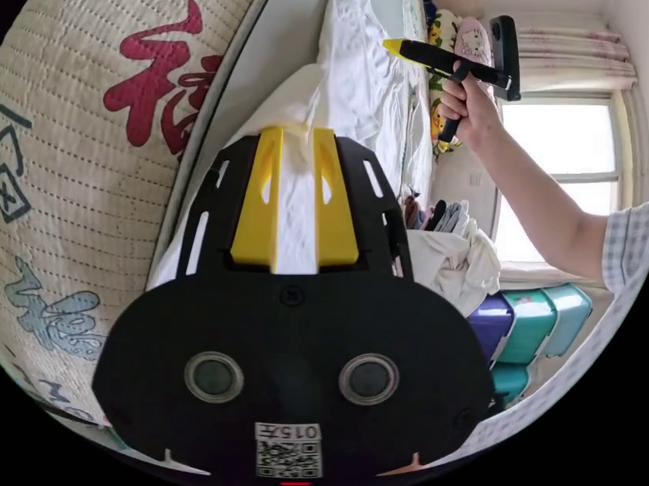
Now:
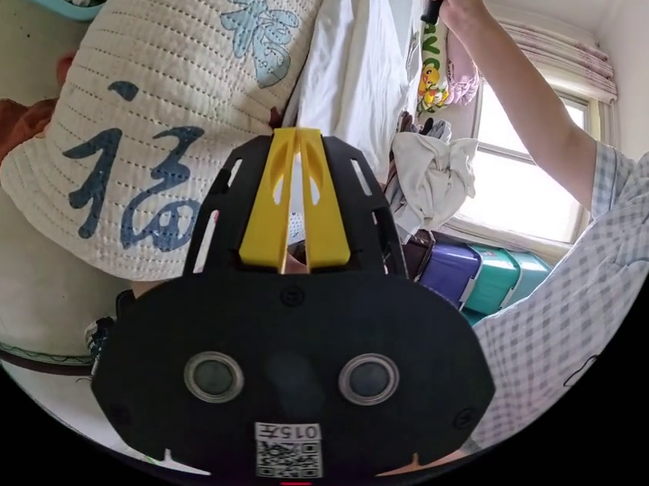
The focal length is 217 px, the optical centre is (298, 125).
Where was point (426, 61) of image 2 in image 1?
[435, 103]
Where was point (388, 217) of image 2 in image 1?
on the gripper
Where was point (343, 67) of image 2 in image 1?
hidden
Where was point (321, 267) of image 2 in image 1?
on the gripper
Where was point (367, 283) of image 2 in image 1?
on the gripper
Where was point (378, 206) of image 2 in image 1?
on the gripper
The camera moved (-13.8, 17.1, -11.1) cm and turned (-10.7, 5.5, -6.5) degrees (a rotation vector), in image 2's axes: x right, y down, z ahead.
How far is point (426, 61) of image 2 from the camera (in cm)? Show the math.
Match in image 1: (435, 103)
Lens distortion: too large to triangulate
Depth ≈ 125.3 cm
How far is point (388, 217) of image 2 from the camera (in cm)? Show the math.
Match in image 1: it moves with the camera, so can't triangulate
Depth ≈ 7.2 cm
